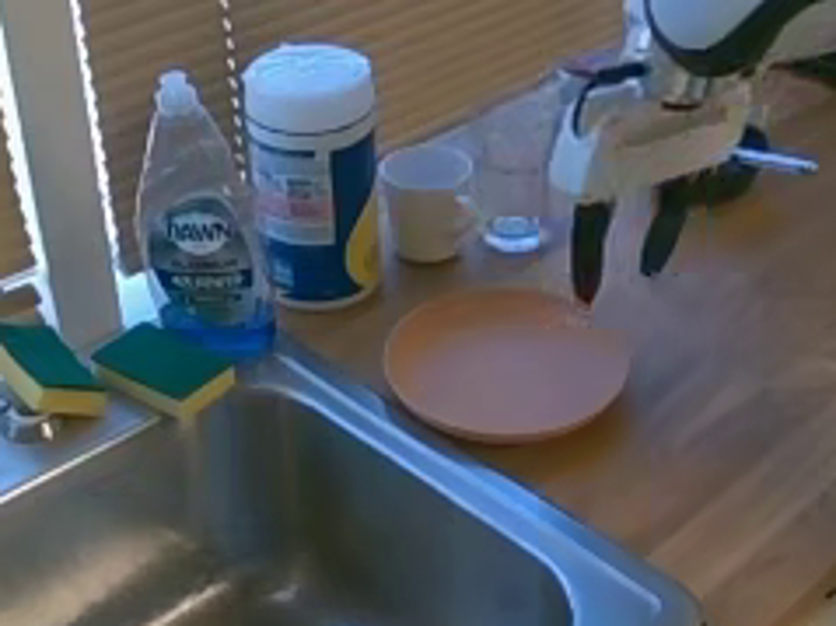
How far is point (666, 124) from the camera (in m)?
1.027
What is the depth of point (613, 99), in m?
0.976
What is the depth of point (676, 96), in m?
0.991
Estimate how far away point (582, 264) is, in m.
1.057
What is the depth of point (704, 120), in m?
1.064
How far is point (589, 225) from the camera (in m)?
1.036
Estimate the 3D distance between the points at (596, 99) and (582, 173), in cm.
5.2
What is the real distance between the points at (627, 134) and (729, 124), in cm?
13.0
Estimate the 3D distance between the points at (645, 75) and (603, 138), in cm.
6.0
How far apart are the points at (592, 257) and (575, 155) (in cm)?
10.0
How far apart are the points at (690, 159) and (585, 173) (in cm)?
12.8
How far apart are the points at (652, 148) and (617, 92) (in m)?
0.060
